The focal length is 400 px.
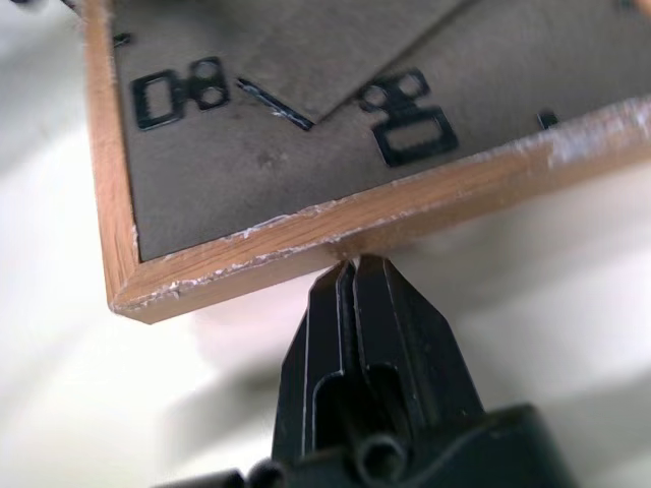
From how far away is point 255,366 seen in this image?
0.387 feet

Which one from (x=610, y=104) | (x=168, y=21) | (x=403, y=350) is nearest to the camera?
(x=403, y=350)

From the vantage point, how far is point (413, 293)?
8.1cm

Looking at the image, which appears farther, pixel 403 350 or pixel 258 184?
pixel 258 184

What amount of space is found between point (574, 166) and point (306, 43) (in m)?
0.078

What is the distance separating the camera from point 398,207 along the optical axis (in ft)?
0.294

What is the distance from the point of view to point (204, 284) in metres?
0.092

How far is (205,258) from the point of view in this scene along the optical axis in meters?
0.093

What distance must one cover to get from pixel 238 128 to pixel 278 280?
1.65 inches

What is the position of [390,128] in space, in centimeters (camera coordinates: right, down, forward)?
(1.7, -2.9, 10.0)

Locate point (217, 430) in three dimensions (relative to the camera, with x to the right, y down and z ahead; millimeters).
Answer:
(-29, 53, 113)

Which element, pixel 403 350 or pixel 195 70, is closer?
pixel 403 350

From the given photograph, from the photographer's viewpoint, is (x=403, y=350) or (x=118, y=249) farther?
(x=118, y=249)

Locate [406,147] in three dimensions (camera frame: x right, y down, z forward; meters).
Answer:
(0.021, -0.023, 0.097)

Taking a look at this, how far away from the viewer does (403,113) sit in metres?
0.101

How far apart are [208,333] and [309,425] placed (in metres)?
0.071

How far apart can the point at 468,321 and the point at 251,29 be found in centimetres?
10.7

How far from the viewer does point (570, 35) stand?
103mm

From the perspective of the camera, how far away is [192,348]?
12.2cm

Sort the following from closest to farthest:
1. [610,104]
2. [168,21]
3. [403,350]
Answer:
[403,350]
[610,104]
[168,21]

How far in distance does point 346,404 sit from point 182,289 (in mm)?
48

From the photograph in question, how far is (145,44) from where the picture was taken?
0.127m
